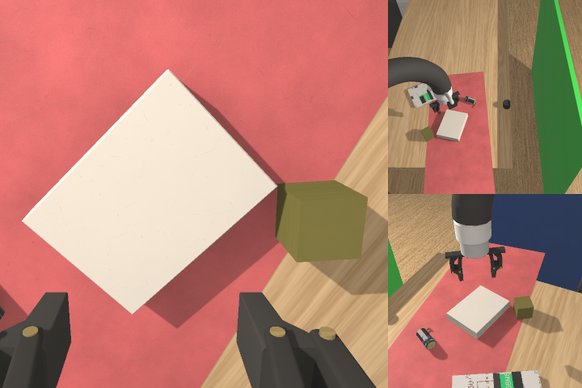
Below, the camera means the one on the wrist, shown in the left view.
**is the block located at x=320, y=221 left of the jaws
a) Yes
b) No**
b) No

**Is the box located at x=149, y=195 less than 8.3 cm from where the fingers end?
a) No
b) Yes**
a) No

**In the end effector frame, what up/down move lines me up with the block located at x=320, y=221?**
Up 0.4 cm.

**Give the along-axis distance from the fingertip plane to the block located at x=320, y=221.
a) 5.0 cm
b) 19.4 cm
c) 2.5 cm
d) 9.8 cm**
d) 9.8 cm

